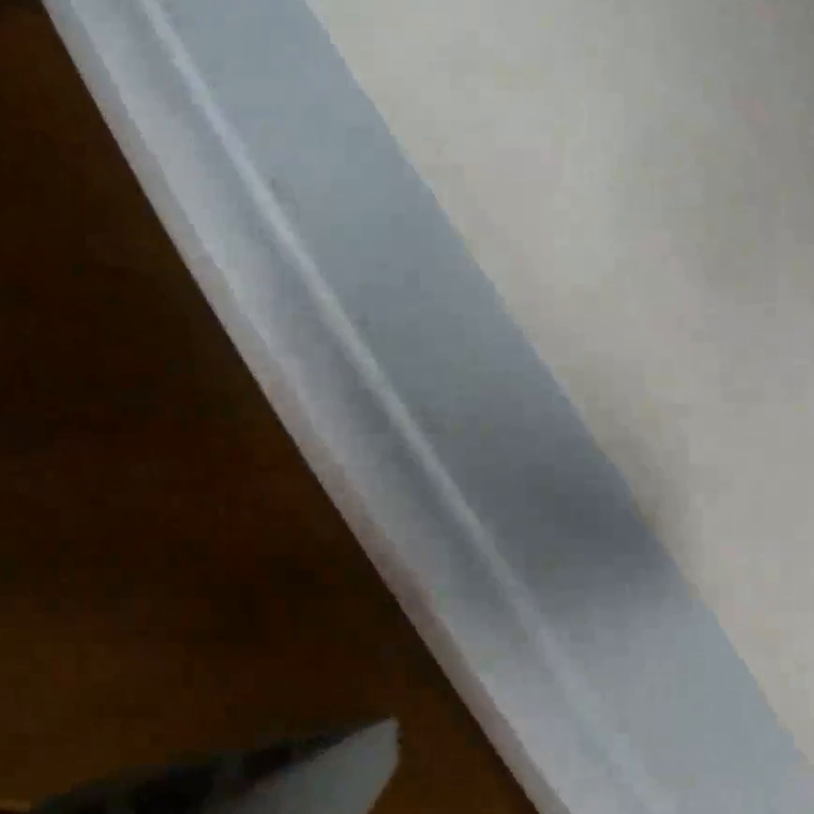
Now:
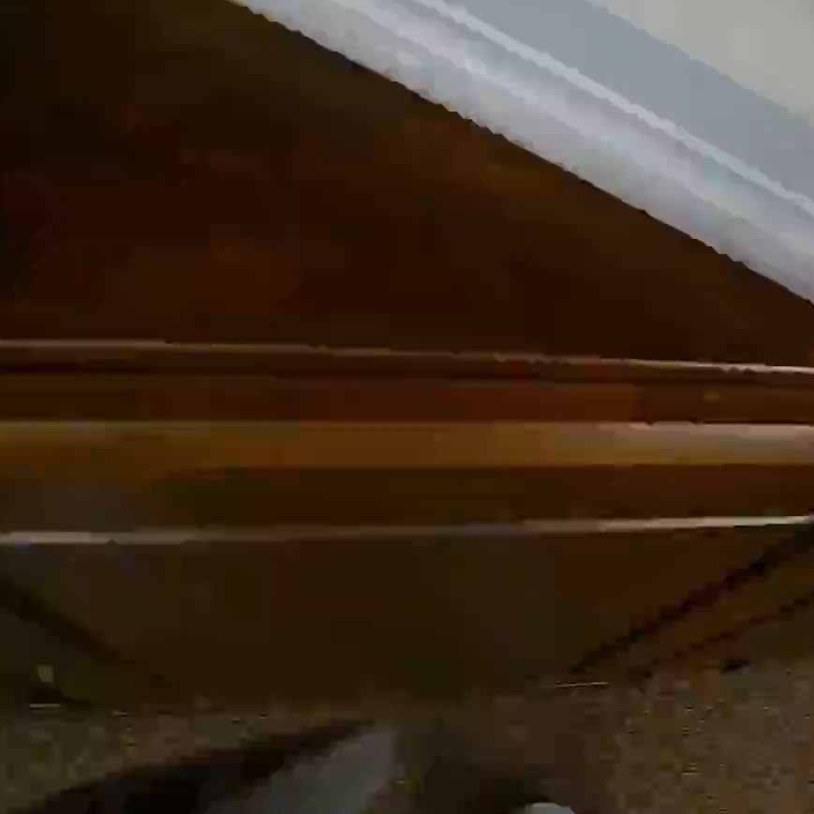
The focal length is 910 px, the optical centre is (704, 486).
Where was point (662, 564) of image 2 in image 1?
out of view
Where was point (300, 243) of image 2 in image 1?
[102, 622]
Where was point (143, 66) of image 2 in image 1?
out of view
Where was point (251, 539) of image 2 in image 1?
out of view
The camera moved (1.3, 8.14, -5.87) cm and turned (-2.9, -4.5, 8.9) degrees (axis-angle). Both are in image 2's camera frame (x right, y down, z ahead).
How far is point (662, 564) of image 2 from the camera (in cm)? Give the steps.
In image 1: out of view, so can't triangulate
Estimated depth ~ 35.9 cm
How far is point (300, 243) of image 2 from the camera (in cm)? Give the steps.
In image 1: (102, 622)
Lens distortion: too large to triangulate
Estimated depth ~ 19.7 cm
